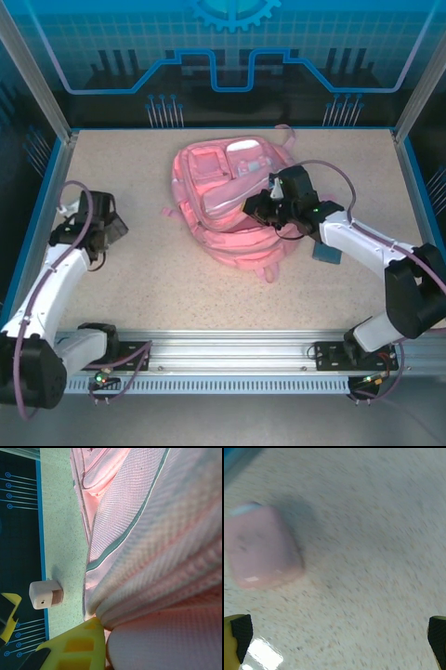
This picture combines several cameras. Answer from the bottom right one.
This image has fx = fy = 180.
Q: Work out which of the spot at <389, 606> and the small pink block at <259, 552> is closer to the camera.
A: The small pink block at <259, 552>.
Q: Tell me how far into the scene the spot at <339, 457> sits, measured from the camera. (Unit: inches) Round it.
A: 10 in.
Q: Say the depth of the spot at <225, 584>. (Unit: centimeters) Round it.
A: 22 cm.
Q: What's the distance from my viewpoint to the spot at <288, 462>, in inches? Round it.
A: 10 in.
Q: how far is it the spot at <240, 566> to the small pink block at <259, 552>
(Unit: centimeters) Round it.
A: 2 cm.
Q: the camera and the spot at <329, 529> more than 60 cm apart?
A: No.
